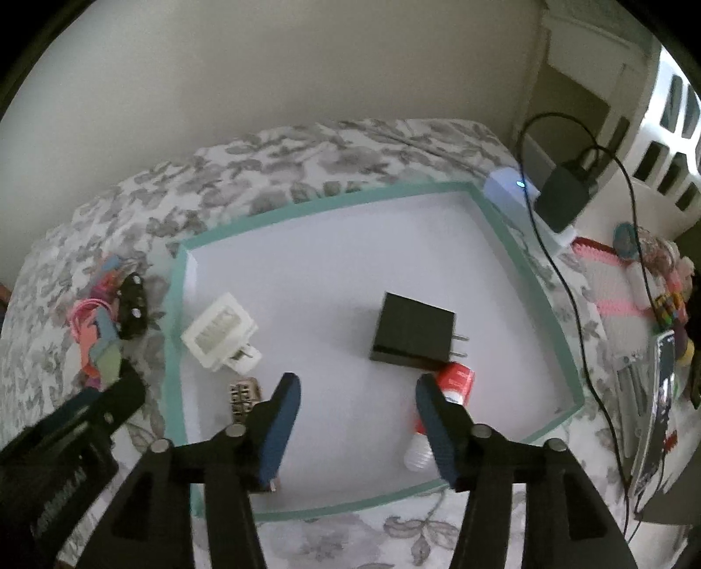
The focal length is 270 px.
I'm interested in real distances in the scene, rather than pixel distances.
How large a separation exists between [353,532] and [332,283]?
7.65 inches

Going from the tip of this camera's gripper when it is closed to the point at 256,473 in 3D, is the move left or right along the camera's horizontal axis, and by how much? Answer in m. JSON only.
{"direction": "left", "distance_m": 0.028}

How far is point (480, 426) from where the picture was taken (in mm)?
74

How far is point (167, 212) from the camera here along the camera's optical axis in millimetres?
281

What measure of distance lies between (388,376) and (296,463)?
9.1cm

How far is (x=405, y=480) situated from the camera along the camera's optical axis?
15.5cm

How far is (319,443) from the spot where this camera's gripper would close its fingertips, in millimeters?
73

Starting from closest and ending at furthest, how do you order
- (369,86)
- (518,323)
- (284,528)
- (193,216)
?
(284,528) → (518,323) → (193,216) → (369,86)

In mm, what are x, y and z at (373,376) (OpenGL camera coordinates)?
(13, -49, -187)

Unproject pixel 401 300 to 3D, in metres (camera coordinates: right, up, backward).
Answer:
(0.031, 0.005, -0.179)

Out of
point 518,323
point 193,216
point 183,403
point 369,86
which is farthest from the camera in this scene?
point 369,86

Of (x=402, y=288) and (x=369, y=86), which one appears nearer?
(x=402, y=288)

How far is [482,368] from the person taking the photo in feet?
0.611

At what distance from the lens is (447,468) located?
0.068 m

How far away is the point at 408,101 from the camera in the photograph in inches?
14.18

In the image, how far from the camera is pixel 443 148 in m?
0.313

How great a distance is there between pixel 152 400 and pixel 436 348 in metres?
0.242

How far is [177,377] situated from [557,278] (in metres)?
0.361

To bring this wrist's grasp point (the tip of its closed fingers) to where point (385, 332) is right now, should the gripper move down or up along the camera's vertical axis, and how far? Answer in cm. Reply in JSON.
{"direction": "up", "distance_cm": 2.1}

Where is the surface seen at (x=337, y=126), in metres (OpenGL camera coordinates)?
(-0.028, 0.278, -0.343)

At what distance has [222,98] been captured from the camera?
307 mm

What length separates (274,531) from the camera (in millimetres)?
139

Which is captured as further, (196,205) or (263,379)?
(196,205)

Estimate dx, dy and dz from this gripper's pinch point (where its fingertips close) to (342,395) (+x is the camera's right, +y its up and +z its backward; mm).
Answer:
(-10, -25, -53)

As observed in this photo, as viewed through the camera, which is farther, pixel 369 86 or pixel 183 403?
pixel 369 86

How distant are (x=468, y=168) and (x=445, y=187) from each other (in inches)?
3.90

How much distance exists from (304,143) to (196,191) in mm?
163
